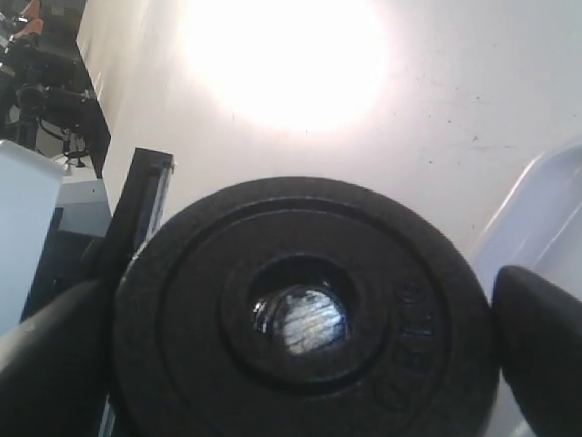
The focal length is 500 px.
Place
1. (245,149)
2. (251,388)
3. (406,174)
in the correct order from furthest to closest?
(245,149) → (406,174) → (251,388)

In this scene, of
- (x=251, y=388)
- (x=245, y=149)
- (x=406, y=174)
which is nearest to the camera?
(x=251, y=388)

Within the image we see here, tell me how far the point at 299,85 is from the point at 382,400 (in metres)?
0.309

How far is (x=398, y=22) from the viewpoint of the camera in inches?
11.01

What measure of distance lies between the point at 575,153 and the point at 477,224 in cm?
4.6

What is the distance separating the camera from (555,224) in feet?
0.586

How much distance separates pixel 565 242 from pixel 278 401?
139mm

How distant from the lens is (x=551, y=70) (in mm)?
193

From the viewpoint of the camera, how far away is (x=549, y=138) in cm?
18.8

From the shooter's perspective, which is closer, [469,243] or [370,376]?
[370,376]

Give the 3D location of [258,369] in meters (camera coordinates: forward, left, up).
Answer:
(0.083, 0.005, -0.024)

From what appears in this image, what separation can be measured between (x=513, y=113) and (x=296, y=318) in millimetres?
154

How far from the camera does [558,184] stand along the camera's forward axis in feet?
0.596

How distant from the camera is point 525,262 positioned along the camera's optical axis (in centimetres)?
18.6

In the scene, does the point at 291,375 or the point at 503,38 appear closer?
the point at 291,375

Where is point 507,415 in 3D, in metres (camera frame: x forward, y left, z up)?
(0.179, -0.075, -0.068)

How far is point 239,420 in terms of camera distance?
6.9 cm

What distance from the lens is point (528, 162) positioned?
19.4 centimetres

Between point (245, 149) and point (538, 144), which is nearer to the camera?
point (538, 144)

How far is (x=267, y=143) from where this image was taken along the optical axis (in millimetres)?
384

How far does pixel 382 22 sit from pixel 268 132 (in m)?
0.127

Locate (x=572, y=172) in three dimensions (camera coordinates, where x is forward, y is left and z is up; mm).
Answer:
(179, -99, 16)
